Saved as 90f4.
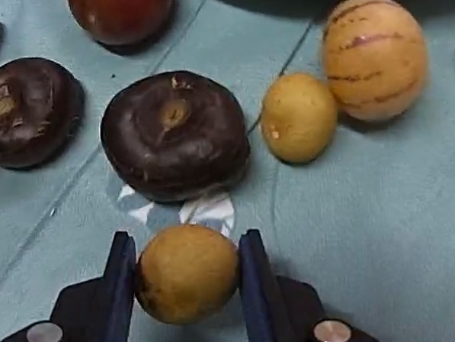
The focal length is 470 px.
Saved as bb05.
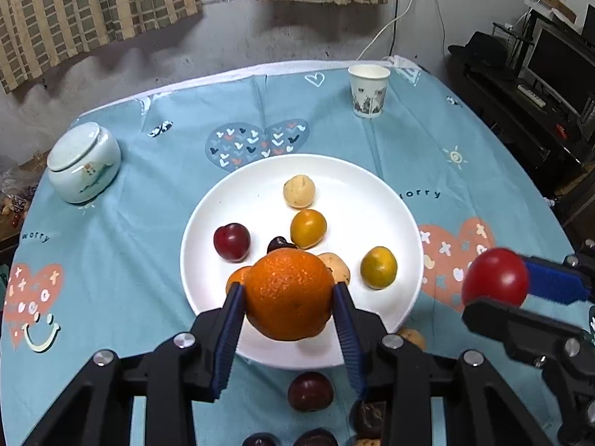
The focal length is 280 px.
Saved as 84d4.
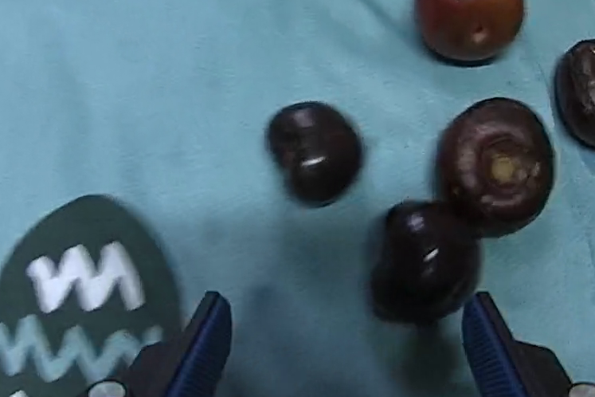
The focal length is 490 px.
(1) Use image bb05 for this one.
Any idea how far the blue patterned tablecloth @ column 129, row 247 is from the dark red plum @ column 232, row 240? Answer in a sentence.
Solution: My estimate is 0.147 m.
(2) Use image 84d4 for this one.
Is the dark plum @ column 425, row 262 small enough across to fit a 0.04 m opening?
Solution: Yes.
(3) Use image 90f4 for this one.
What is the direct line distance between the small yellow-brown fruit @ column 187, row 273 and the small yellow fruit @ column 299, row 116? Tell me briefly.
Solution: Close to 0.061 m.
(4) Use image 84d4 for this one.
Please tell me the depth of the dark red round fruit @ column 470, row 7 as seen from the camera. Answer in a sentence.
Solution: I'd estimate 0.151 m.
